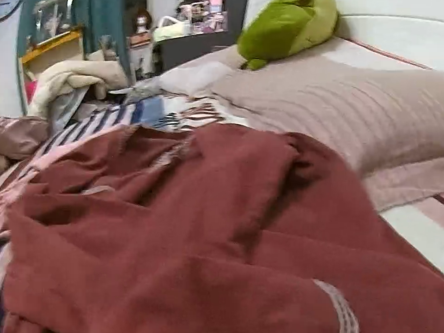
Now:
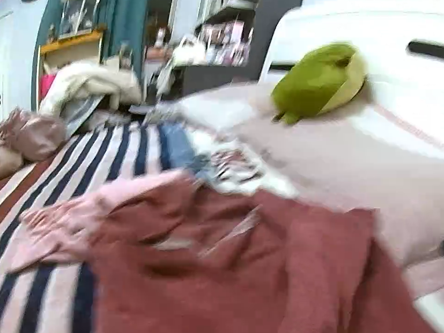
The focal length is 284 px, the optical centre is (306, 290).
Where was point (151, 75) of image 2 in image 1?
[138, 60]
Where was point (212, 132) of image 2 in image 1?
[188, 94]
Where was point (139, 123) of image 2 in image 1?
[122, 103]
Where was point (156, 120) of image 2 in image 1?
[137, 97]
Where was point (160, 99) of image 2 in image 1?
[143, 79]
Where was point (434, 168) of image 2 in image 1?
[408, 73]
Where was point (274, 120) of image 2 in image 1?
[241, 68]
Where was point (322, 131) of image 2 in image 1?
[289, 67]
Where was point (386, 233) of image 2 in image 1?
[335, 135]
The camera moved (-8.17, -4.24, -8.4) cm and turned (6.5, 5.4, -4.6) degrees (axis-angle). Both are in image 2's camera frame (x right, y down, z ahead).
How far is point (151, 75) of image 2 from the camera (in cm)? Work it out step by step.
Same point in image 1: (138, 60)
Lens distortion: too large to triangulate
Depth by eye: about 178.7 cm
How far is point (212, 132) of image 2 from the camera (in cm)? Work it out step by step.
Same point in image 1: (188, 94)
Lens distortion: too large to triangulate
Depth by eye: about 75.3 cm
